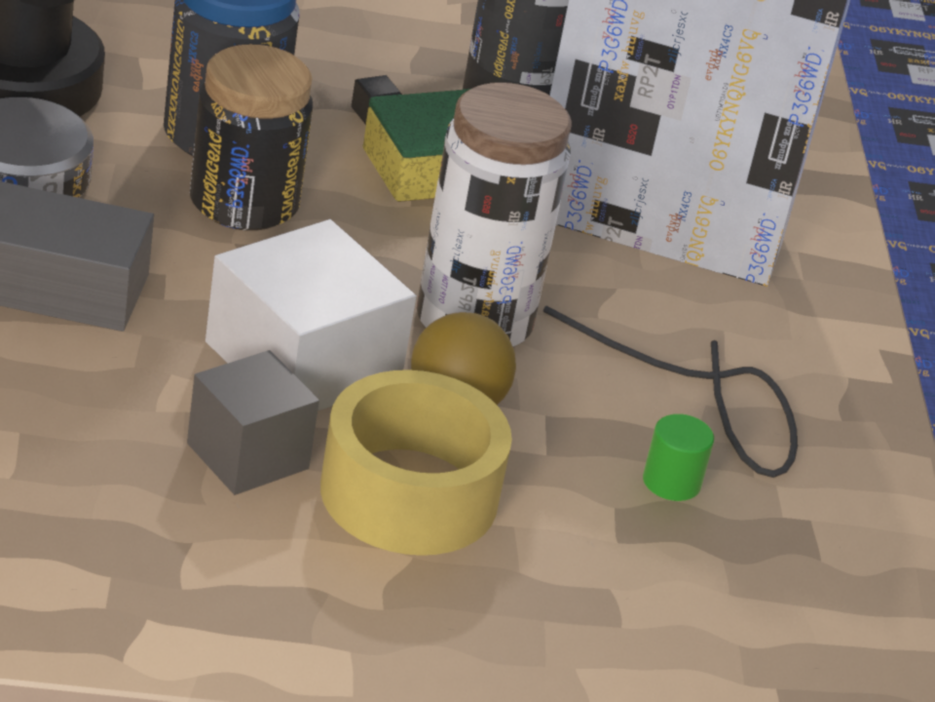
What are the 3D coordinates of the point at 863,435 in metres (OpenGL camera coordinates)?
(0.235, -0.050, -1.472)

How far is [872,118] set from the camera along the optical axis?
3125 mm

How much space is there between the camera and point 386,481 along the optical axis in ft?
4.267

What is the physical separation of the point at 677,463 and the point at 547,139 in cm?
19.5

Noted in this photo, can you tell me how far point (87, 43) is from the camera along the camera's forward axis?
1.620m

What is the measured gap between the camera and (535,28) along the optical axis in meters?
1.629

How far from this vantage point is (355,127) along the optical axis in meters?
1.655

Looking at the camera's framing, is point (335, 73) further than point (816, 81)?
Yes

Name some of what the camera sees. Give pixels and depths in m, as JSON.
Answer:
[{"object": "cube", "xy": [252, 421], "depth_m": 1.318}]

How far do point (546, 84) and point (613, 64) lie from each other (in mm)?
142

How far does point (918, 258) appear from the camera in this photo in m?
2.886

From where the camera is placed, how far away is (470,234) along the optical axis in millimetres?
1424

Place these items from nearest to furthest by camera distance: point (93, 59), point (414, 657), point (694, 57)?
point (414, 657), point (694, 57), point (93, 59)

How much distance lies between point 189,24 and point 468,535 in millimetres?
403

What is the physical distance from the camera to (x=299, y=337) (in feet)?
4.470

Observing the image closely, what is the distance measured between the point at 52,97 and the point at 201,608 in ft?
1.461

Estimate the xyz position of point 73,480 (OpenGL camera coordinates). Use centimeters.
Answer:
(-21.2, -6.9, -133.4)

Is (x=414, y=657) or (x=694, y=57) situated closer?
(x=414, y=657)
